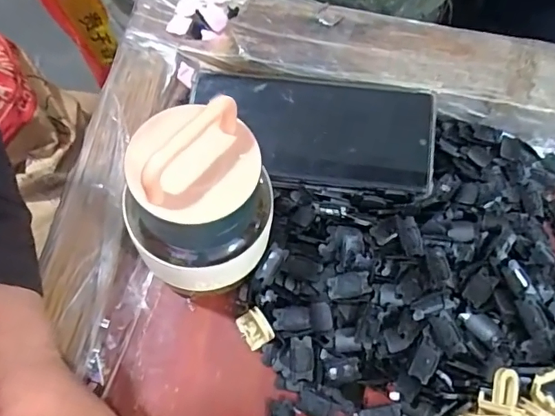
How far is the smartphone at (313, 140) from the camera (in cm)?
33.4
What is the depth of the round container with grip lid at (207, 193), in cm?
24.9
